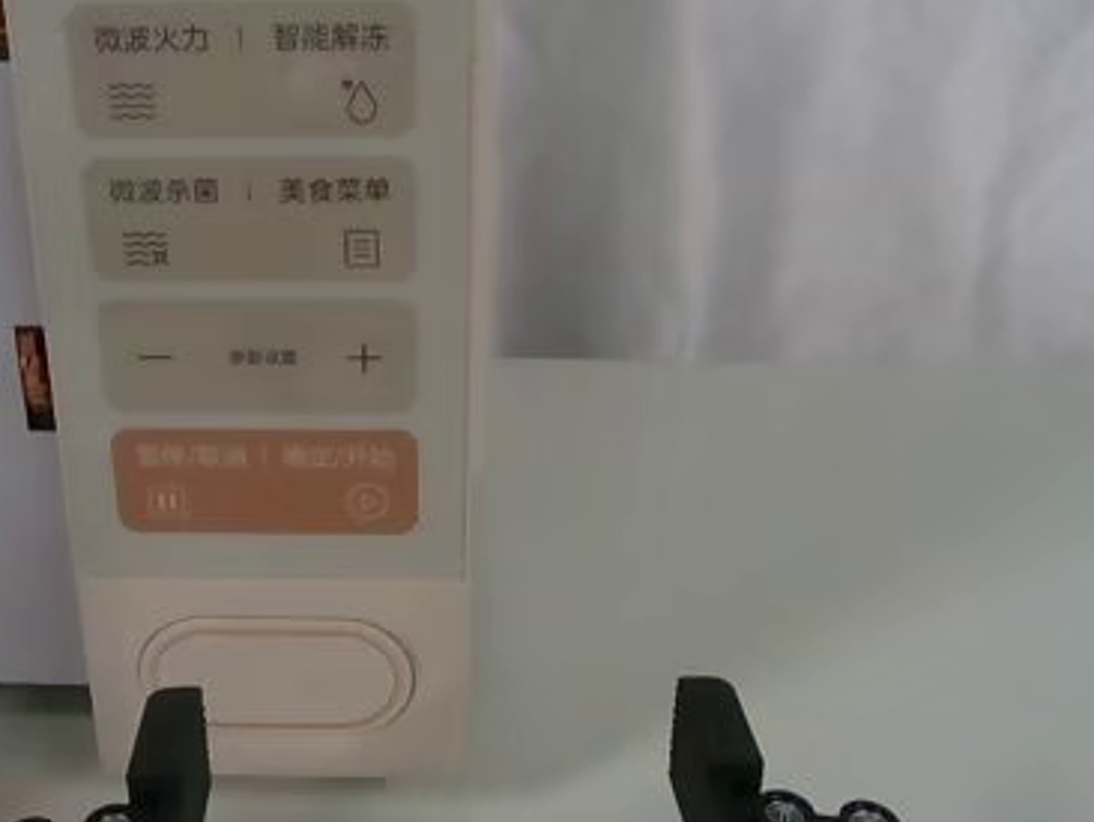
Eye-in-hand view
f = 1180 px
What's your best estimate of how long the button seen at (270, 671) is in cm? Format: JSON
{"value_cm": 6}
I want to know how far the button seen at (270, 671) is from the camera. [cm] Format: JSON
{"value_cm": 25}
